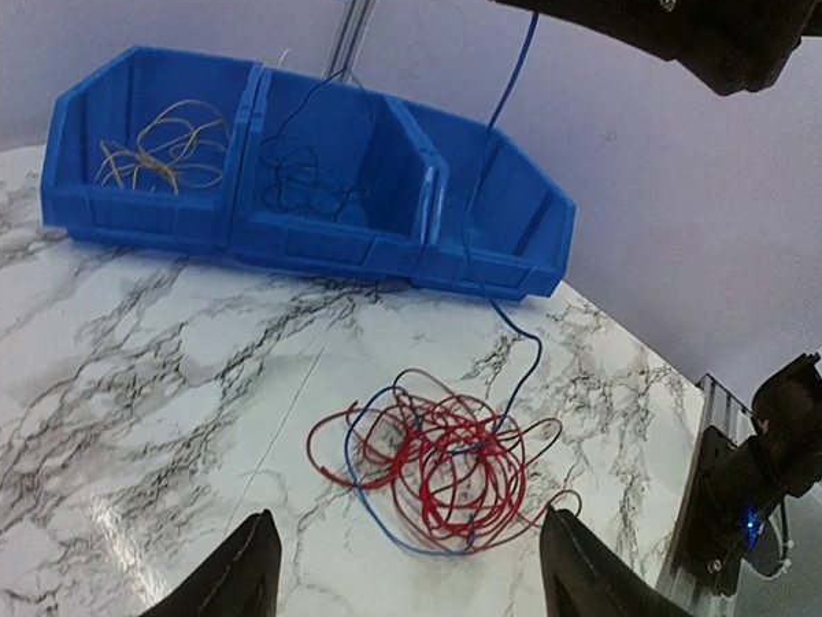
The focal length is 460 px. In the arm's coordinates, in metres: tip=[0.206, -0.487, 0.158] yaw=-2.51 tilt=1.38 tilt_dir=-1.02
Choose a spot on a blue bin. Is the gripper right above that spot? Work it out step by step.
Blue bin: at (110, 109)
Spot straight below the gripper: below the image
Offset right in the image ≈ -0.273 m
Offset up in the image ≈ 0.345 m
Image right, in the arm's axes = (cos(yaw), sin(yaw)) = (cos(-2.51), sin(-2.51)) = (-0.807, -0.590)
Image up, in the arm's axes = (-sin(yaw), cos(yaw)) = (0.590, -0.807)
Move = offset right × image right + offset up × image up = -0.273 × (-0.807, -0.590) + 0.345 × (0.590, -0.807) = (0.424, -0.117) m
Target = tip + move = (0.206, -0.487) + (0.424, -0.117) = (0.630, -0.604) m
Distance to move = √(0.424² + (-0.117)²) = 0.440 m
Lined up (within 0.02 m)? 0.440 ≥ 0.02, so no
